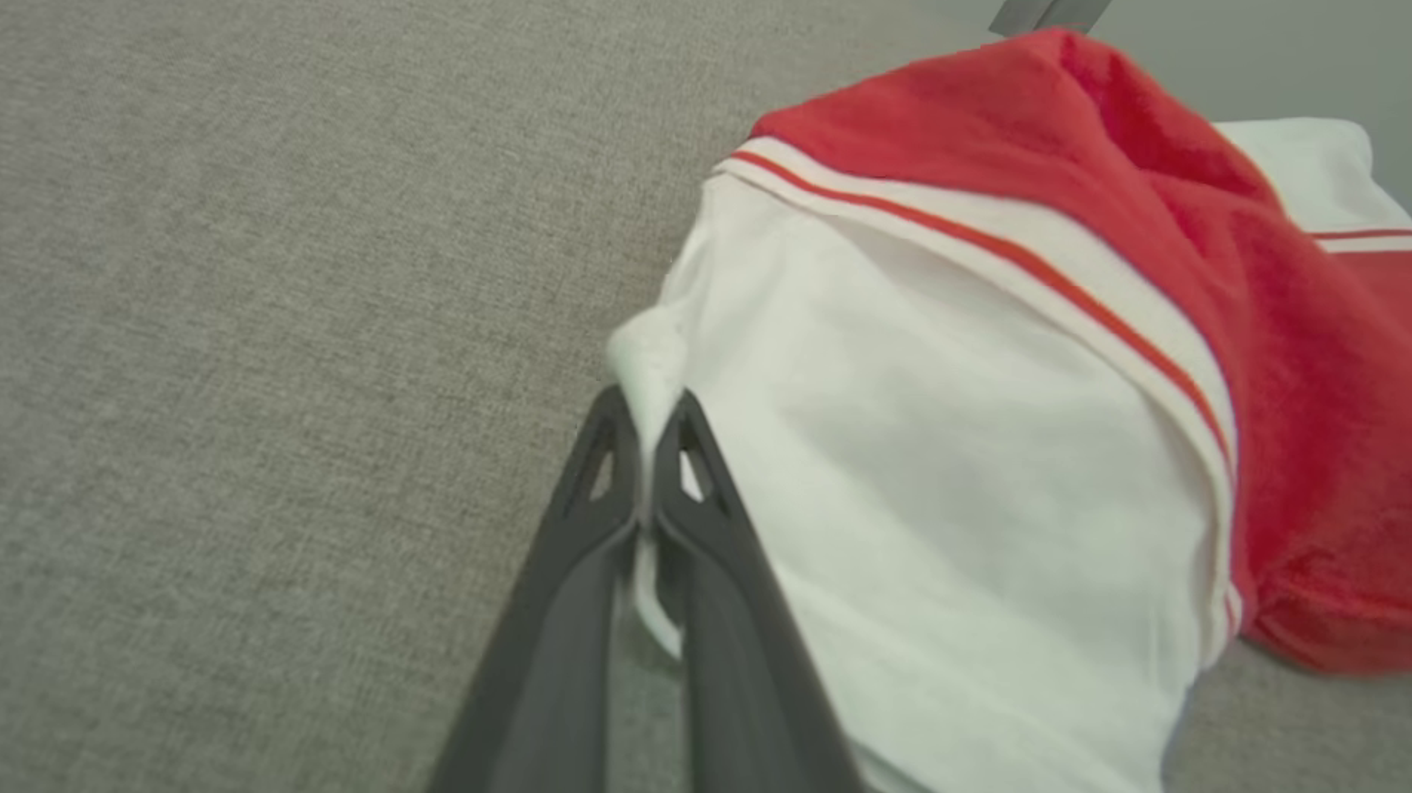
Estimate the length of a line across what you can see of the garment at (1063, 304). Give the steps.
True span ~ 14.3 cm
Edge pixels: (909, 67), (1297, 661)
Apparent span = sqrt((1297 - 909)**2 + (661 - 67)**2) = 709 px
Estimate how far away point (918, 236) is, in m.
0.13
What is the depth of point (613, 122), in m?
0.19
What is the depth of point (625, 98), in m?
0.20
